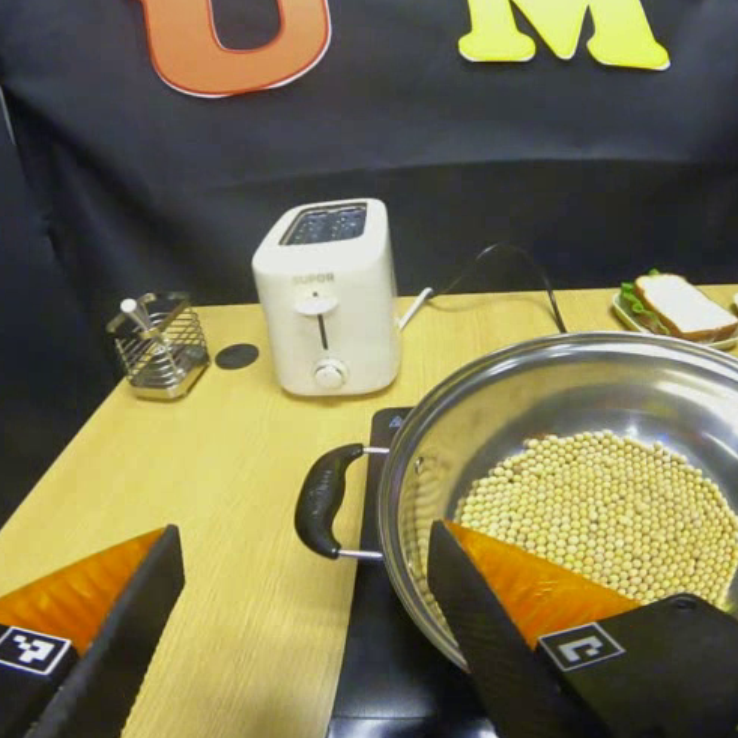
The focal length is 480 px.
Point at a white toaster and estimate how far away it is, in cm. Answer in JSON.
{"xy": [320, 262], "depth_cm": 39.5}
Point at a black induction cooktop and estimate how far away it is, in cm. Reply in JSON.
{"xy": [408, 687], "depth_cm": 17.1}
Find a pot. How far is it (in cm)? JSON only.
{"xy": [660, 390], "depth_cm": 29.4}
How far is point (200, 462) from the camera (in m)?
0.397
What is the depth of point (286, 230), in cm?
48.4
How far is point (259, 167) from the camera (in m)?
0.642
